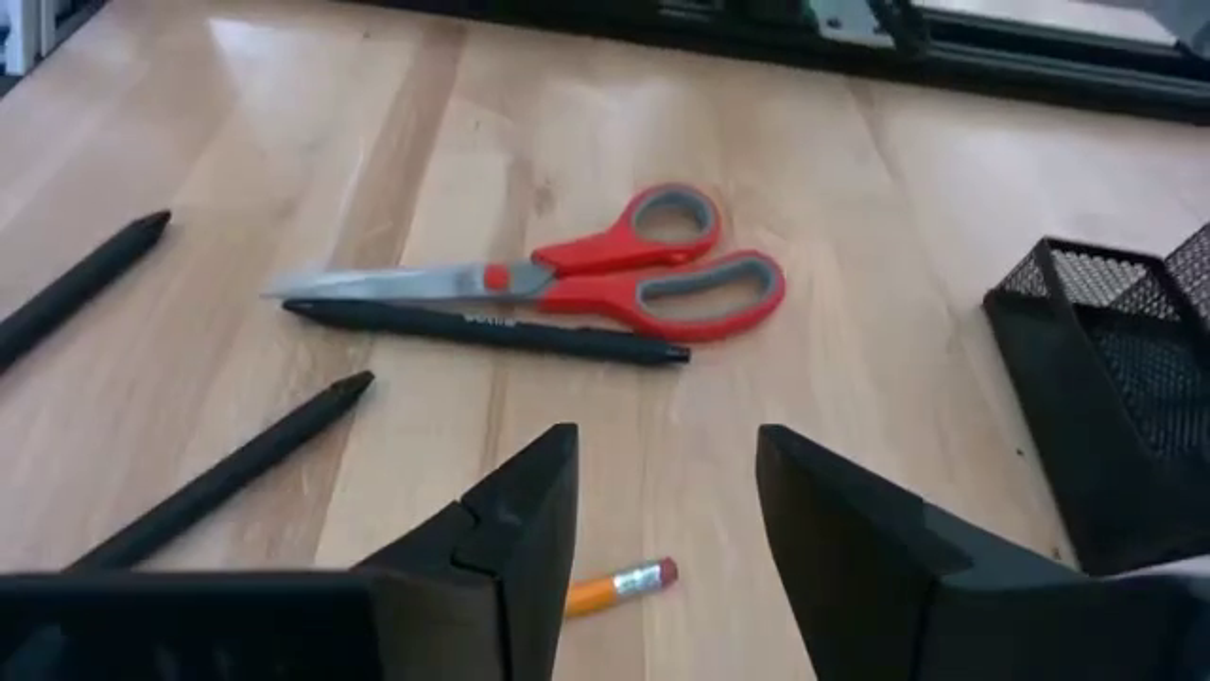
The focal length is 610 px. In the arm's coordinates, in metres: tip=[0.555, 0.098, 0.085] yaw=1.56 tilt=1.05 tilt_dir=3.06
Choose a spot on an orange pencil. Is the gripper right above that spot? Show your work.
Orange pencil: at (594, 594)
Going straight down, the gripper lands at: (608, 595)
Offset right in the image ≈ -0.004 m
Offset up in the image ≈ 0.000 m
Image right, in the arm's axes = (cos(yaw), sin(yaw)) = (cos(1.56), sin(1.56)) = (0.011, 1.000)
Image up, in the arm's axes = (-sin(yaw), cos(yaw)) = (-1.000, 0.011)
Move = offset right * image right + offset up * image up = -0.004 * (0.011, 1.000) + 0.000 * (-1.000, 0.011) = (0.000, -0.004) m
Target = tip + move = (0.555, 0.098) + (0.000, -0.004) = (0.555, 0.094) m
Distance to move = sqrt(0.000^2 + (-0.004)^2) = 0.004 m
Lined up (within 0.02 m)? 0.004 < 0.02, so yes
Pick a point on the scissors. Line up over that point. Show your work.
Scissors: at (577, 277)
Going straight down, the gripper lands at: (608, 595)
Offset right in the image ≈ -0.014 m
Offset up in the image ≈ 0.116 m
Image right, in the arm's axes = (cos(yaw), sin(yaw)) = (cos(1.56), sin(1.56)) = (0.011, 1.000)
Image up, in the arm's axes = (-sin(yaw), cos(yaw)) = (-1.000, 0.011)
Move = offset right * image right + offset up * image up = -0.014 * (0.011, 1.000) + 0.116 * (-1.000, 0.011) = (-0.116, -0.013) m
Target = tip + move = (0.555, 0.098) + (-0.116, -0.013) = (0.439, 0.085) m
Distance to move = sqrt((-0.116)^2 + (-0.013)^2) = 0.117 m
Lined up already (within 0.02 m)? 0.117 >= 0.02, so no
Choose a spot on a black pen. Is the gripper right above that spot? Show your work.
Black pen: at (360, 314)
Going straight down, the gripper lands at: (608, 595)
Offset right in the image ≈ -0.090 m
Offset up in the image ≈ 0.088 m
Image right, in the arm's axes = (cos(yaw), sin(yaw)) = (cos(1.56), sin(1.56)) = (0.011, 1.000)
Image up, in the arm's axes = (-sin(yaw), cos(yaw)) = (-1.000, 0.011)
Move = offset right * image right + offset up * image up = -0.090 * (0.011, 1.000) + 0.088 * (-1.000, 0.011) = (-0.089, -0.089) m
Target = tip + move = (0.555, 0.098) + (-0.089, -0.089) = (0.466, 0.009) m
Distance to move = sqrt((-0.089)^2 + (-0.089)^2) = 0.126 m
Lined up (within 0.02 m)? 0.126 >= 0.02, so no
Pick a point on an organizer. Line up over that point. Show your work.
Organizer: at (1099, 311)
Going straight down, the gripper lands at: (608, 595)
Offset right in the image ≈ 0.220 m
Offset up in the image ≈ 0.128 m
Image right, in the arm's axes = (cos(yaw), sin(yaw)) = (cos(1.56), sin(1.56)) = (0.011, 1.000)
Image up, in the arm's axes = (-sin(yaw), cos(yaw)) = (-1.000, 0.011)
Move = offset right * image right + offset up * image up = 0.220 * (0.011, 1.000) + 0.128 * (-1.000, 0.011) = (-0.126, 0.221) m
Target = tip + move = (0.555, 0.098) + (-0.126, 0.221) = (0.429, 0.319) m
Distance to move = sqrt((-0.126)^2 + 0.221^2) = 0.254 m
Lined up already (within 0.02 m)? 0.254 >= 0.02, so no
